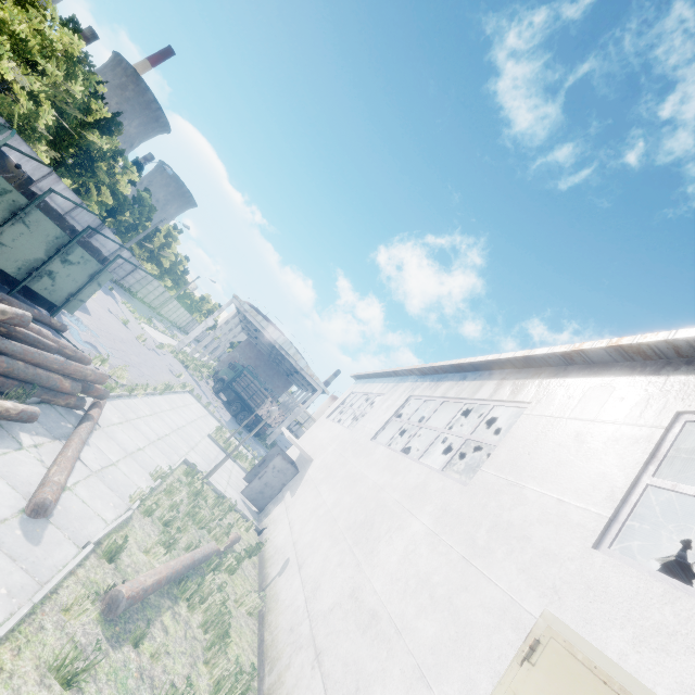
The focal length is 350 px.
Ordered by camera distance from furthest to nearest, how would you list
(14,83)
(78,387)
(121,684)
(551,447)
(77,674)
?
(14,83)
(78,387)
(551,447)
(121,684)
(77,674)

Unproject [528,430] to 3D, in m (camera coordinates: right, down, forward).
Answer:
(3.18, 1.46, 6.12)

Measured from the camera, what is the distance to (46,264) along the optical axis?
1116 cm

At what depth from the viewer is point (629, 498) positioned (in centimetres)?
401

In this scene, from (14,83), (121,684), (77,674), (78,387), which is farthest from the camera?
(14,83)

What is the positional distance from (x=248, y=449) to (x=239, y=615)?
17.3 m

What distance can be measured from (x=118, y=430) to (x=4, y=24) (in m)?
13.9

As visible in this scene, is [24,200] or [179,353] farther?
[179,353]

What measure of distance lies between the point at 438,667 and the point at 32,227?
14474mm

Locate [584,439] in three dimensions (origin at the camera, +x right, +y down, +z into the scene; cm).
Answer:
(346, 134, 507)

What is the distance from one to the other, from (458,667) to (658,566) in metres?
12.5

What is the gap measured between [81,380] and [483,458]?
15.9m

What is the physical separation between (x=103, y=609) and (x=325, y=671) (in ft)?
10.8

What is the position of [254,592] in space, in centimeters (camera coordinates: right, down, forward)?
(-233, 613, 870)

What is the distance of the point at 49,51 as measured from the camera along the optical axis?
1355 centimetres

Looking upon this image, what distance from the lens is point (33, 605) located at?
3930 millimetres

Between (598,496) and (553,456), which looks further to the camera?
(553,456)

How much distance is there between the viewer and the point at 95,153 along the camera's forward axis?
1934 centimetres

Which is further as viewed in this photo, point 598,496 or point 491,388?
point 491,388

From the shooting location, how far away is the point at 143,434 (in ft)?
36.3

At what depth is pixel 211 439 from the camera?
704 inches

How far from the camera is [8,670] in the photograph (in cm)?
341

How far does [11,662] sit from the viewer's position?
3477 millimetres
